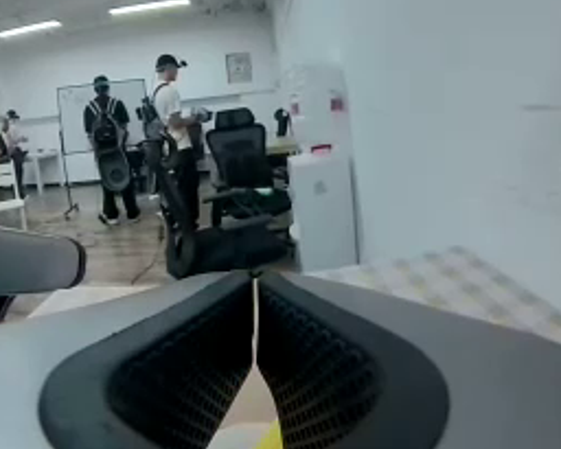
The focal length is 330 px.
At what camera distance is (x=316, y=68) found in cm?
145.2

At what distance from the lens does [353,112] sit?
1.41 m

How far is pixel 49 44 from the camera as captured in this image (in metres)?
3.75

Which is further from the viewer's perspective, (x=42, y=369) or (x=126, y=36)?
(x=126, y=36)

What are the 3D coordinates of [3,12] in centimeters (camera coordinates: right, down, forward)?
(-413.4, -275.0, 323.9)

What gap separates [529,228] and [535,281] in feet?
0.29

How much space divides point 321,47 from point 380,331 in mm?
2038

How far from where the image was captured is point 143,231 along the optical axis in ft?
10.56

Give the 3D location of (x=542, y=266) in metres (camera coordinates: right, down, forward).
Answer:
(0.419, 0.095, 0.489)

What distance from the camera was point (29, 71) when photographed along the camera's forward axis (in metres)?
3.87

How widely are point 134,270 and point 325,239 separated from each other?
1.57m

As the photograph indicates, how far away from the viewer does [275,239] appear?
1.69 m

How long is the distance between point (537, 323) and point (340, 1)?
1.39 metres

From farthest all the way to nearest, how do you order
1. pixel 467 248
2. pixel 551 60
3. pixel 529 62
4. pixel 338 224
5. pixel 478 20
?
pixel 338 224, pixel 467 248, pixel 478 20, pixel 529 62, pixel 551 60

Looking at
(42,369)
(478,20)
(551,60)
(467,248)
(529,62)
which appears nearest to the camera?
(42,369)

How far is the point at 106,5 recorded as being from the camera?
3.54 m

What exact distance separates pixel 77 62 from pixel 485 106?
16.690ft

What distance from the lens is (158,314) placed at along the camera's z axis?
0.09 m

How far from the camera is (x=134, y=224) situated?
340.4 cm

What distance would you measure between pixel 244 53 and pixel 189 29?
0.84m

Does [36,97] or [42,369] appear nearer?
[42,369]

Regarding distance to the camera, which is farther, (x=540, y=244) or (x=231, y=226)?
(x=231, y=226)

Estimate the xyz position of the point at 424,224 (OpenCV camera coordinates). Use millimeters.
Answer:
(400, 15, 924)
